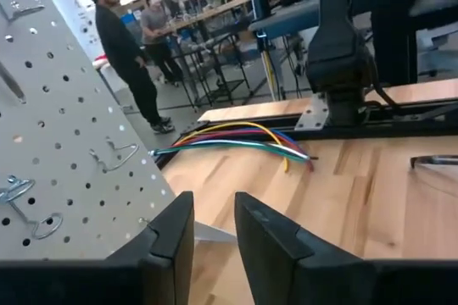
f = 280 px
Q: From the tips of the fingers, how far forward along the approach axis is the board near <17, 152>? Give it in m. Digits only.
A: 0.122
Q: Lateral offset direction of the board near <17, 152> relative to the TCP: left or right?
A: left
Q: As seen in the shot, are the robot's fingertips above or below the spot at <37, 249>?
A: above
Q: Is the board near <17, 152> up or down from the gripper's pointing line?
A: down
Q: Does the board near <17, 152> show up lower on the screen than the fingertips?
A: no
